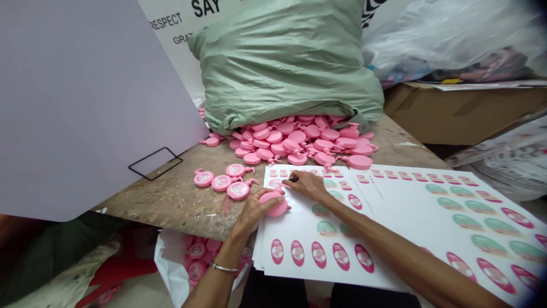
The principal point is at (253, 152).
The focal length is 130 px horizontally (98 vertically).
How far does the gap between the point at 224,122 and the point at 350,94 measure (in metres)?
0.469

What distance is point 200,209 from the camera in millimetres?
377

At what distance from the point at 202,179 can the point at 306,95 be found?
540 millimetres

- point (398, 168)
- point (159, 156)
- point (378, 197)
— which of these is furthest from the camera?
point (159, 156)

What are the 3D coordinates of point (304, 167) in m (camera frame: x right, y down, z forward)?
(0.172, 0.067, 0.453)

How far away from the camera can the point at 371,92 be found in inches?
18.20

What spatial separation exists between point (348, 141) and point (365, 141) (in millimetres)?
97

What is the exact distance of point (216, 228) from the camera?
13.00 inches

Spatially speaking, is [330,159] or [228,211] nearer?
[228,211]

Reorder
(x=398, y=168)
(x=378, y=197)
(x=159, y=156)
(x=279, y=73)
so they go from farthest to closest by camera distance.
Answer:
(x=159, y=156)
(x=279, y=73)
(x=398, y=168)
(x=378, y=197)

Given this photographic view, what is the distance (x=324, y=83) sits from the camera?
18.53 inches

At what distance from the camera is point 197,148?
0.634 m

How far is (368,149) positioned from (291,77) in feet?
1.435

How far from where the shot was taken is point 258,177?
449 mm

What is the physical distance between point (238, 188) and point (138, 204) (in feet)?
1.070

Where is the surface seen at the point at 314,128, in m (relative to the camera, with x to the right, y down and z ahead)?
(0.229, -0.122, 0.508)

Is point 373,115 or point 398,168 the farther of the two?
point 373,115

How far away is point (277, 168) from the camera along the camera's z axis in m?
0.455

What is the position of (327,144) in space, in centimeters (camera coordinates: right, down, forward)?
(26.6, -4.0, 48.2)

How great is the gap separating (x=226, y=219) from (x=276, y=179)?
20.2cm

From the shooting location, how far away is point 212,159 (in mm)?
560

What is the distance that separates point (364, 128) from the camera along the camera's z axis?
501 millimetres

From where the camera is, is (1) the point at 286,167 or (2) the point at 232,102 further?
(2) the point at 232,102
